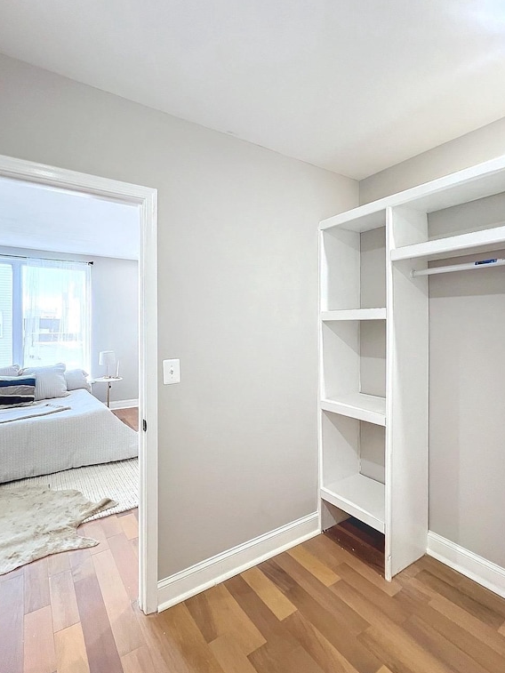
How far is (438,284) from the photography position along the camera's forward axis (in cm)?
216

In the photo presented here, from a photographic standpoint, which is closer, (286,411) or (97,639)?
(97,639)

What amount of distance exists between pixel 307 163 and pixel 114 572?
281 centimetres

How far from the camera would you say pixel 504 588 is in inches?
72.6

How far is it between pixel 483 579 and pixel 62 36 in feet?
10.6

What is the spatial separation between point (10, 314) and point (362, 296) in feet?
16.3

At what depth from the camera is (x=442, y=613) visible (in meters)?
1.73

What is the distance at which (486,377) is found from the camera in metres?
1.94

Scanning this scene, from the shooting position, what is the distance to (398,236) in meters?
1.99

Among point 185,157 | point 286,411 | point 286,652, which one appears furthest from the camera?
point 286,411

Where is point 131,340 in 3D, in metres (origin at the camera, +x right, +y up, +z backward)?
(-2.12, -0.08, -5.98)

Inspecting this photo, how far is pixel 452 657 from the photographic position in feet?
4.89

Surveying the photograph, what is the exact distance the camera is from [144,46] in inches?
53.0

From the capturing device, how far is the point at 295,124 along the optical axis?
1.88m

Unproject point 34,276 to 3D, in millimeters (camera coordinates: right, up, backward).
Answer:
(-3249, 896, -5086)

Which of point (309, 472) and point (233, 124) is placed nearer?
point (233, 124)

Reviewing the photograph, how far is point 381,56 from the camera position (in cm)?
142

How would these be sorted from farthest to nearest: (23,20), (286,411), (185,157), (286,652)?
(286,411), (185,157), (286,652), (23,20)

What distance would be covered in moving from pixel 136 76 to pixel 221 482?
80.4 inches

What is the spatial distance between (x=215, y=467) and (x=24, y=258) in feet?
15.8

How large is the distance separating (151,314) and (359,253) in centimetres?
166

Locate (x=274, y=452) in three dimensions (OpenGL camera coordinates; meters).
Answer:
(0.14, -0.74, -2.19)

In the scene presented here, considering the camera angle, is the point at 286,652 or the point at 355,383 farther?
the point at 355,383
